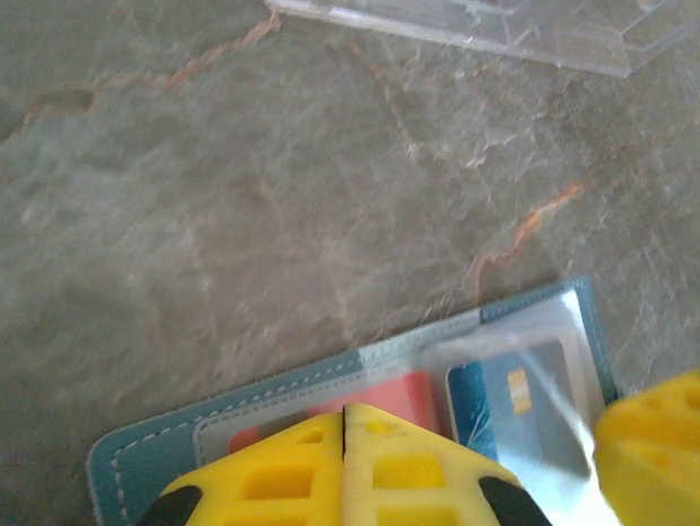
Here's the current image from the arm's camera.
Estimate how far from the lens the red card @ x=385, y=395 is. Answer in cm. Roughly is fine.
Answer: approx. 11 centimetres
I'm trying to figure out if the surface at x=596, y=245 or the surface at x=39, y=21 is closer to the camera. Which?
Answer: the surface at x=39, y=21
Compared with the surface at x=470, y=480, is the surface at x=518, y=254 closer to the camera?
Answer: no
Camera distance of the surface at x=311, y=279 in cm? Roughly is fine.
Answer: approx. 11 centimetres
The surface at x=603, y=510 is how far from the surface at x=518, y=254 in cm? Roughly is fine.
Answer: approx. 8 centimetres
